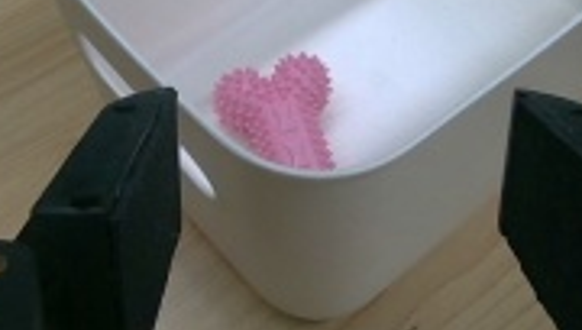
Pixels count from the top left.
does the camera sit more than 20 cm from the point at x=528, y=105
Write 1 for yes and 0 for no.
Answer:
0
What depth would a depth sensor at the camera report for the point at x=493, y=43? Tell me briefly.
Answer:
Depth: 37.9 cm.
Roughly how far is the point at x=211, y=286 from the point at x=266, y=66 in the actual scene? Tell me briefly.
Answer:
Somewhere around 12.1 cm.
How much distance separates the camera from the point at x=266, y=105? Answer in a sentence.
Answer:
I'd estimate 32.6 cm.
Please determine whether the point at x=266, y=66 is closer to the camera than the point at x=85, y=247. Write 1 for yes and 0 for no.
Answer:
0
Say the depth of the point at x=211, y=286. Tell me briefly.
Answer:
31.7 cm or so.
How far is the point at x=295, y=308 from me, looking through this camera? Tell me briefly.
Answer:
Estimated at 29.0 cm.
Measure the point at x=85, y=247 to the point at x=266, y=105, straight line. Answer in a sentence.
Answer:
My estimate is 25.6 cm.
